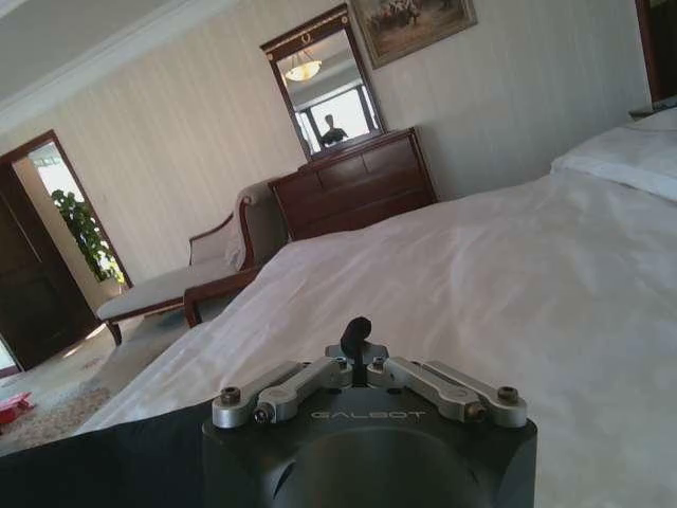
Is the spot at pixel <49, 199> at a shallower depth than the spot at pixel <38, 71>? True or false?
false
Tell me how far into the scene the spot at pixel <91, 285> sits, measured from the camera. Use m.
about 4.87 meters
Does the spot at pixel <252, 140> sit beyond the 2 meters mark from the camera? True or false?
true
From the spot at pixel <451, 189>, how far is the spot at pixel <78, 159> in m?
about 3.54 meters
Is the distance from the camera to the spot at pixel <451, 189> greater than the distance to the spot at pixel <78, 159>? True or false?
false
